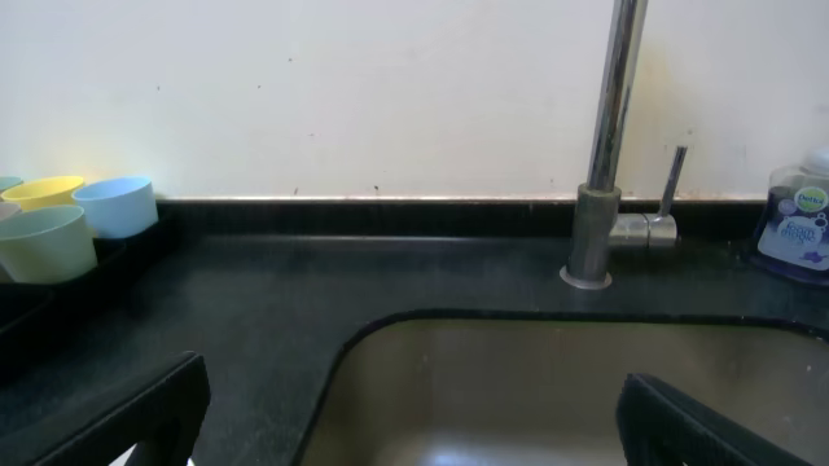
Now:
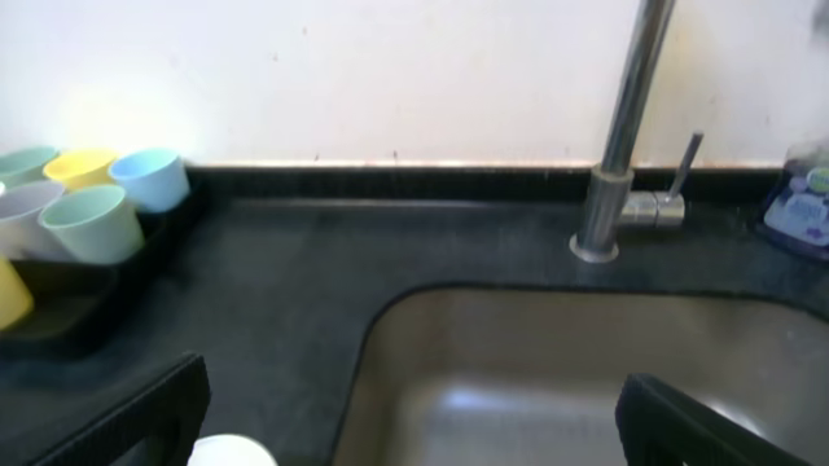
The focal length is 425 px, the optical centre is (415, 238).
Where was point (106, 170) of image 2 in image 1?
[69, 194]
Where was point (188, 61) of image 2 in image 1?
[171, 91]
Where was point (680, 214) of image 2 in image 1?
[673, 235]
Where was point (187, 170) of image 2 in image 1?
[157, 201]
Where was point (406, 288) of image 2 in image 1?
[383, 315]
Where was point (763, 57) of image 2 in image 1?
[732, 91]
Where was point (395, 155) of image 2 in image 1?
[377, 190]
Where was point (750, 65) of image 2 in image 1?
[721, 99]
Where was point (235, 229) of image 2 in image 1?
[201, 262]
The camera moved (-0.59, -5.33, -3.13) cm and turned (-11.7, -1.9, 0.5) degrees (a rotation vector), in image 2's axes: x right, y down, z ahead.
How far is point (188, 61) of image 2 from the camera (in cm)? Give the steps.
In image 1: (171, 91)
Lens distortion: small
With the camera's turn undone = (171, 91) rotated by (11.7, 1.9, -0.5) degrees = (165, -9)
Shift in y = -9 − 61 = -70 px
Pixels from centre = -9 − 238 = -247 px
Depth = (focal length × move down − pixels from centre × move ahead) / shift = (425 × (-5.33) − (-247) × (-3.13)) / (-70) = (-2265.25 − 773.11) / (-70) = -3038.36 / (-70) = 43.4 cm
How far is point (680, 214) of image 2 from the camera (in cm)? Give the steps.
In image 1: (673, 235)
Lens distortion: small
With the camera's turn undone = (673, 235) rotated by (11.7, 1.9, -0.5) degrees = (699, 143)
Shift in y = 143 − 214 = -71 px
Pixels from centre = 143 − 238 = -95 px
Depth = (focal length × move down − pixels from centre × move ahead) / shift = (425 × (-5.33) − (-95) × (-3.13)) / (-71) = (-2265.25 − 297.35) / (-71) = -2562.6 / (-71) = 36.1 cm
